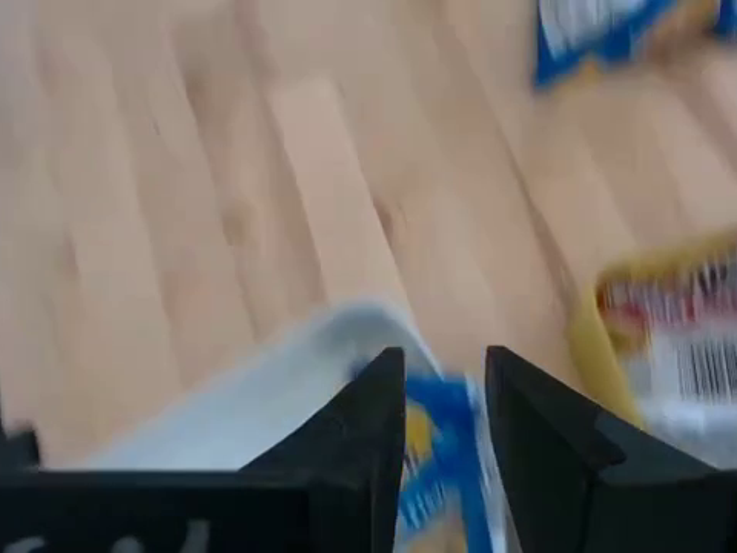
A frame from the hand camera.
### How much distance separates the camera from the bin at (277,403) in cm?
27.6 cm

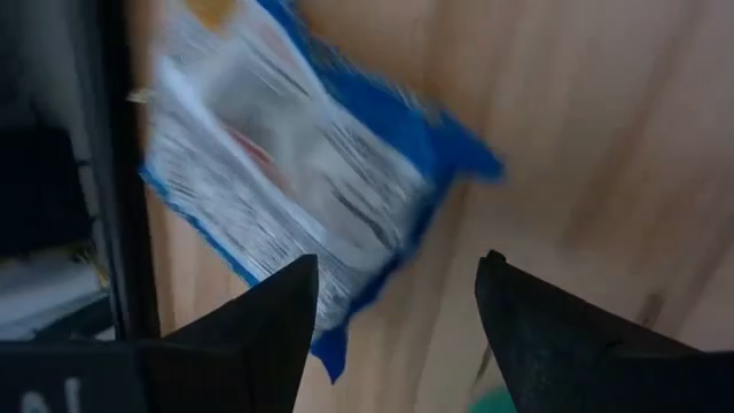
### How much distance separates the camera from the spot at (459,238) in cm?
13.4 cm

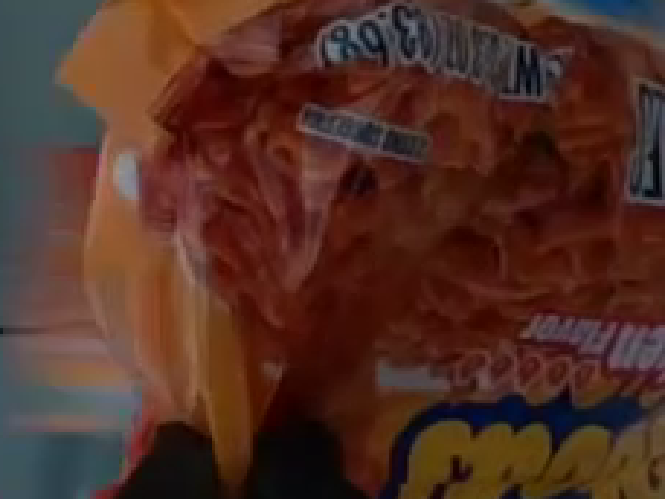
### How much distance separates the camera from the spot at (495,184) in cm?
10.6 cm

